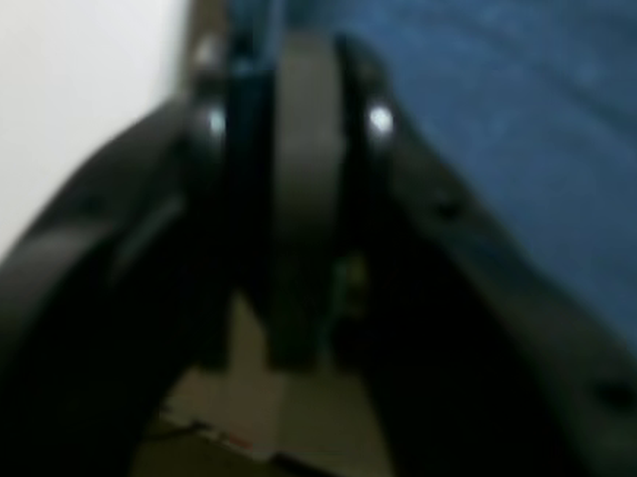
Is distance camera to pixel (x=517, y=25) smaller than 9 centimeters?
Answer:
No
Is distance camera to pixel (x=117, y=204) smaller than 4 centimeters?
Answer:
No
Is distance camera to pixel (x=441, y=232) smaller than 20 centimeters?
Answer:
Yes
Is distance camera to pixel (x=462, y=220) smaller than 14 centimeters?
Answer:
Yes
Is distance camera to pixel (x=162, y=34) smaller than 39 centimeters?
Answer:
Yes
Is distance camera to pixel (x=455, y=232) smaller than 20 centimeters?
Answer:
Yes
